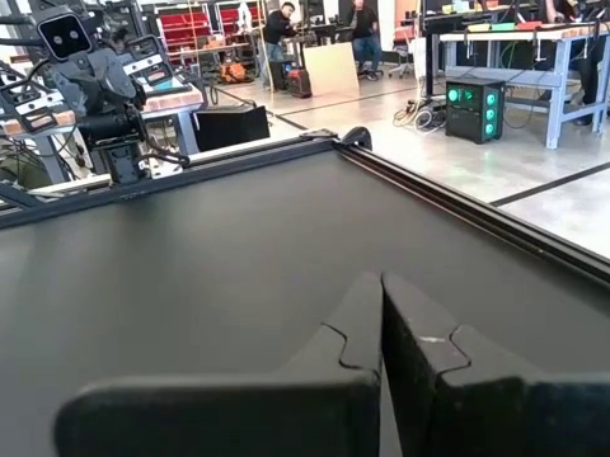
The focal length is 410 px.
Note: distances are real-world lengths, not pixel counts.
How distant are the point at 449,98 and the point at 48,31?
129.43 inches

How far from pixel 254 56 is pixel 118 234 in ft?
16.284

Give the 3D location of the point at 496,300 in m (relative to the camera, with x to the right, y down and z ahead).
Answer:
(0.159, 0.060, 0.333)

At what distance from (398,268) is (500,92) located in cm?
319.4

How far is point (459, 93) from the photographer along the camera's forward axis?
10.491 ft

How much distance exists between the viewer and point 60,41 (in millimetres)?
498

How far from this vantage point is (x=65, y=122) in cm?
53.7

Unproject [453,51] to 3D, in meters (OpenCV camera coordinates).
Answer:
(1.283, -1.535, 3.475)

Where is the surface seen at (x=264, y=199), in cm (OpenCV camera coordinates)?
(-5.6, -4.1, 60.5)

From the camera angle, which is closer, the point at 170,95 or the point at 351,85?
the point at 170,95

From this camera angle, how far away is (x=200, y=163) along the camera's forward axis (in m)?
0.765

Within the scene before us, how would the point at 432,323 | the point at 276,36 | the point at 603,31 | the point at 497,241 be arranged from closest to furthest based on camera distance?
the point at 432,323, the point at 497,241, the point at 603,31, the point at 276,36

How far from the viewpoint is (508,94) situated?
3.362m

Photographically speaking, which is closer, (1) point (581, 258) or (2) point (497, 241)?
(1) point (581, 258)

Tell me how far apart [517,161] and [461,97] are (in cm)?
78.4

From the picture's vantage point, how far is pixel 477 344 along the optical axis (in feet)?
0.241

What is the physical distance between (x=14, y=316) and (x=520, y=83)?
11.032 ft

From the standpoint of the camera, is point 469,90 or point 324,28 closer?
point 469,90

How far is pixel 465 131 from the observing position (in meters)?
3.256

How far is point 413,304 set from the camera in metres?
0.089

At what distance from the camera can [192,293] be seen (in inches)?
16.34

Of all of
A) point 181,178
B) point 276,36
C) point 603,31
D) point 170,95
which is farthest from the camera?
point 276,36

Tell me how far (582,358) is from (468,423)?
0.275 m
